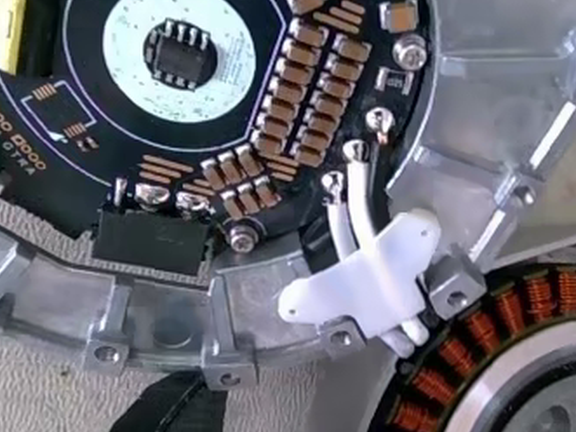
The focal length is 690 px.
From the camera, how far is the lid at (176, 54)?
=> Along the camera's viewing axis, the lid at (176, 54) is 0.086 metres out.
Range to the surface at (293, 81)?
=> Looking through the camera, the surface at (293, 81) is about 0.087 metres away.
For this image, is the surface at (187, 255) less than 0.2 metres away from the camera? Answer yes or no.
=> yes
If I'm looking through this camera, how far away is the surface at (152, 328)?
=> In camera coordinates, the surface at (152, 328) has a depth of 0.092 metres.
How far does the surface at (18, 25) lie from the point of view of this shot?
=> The z-distance from the camera to the surface at (18, 25) is 0.081 metres.
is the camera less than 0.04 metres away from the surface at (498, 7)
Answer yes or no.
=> no
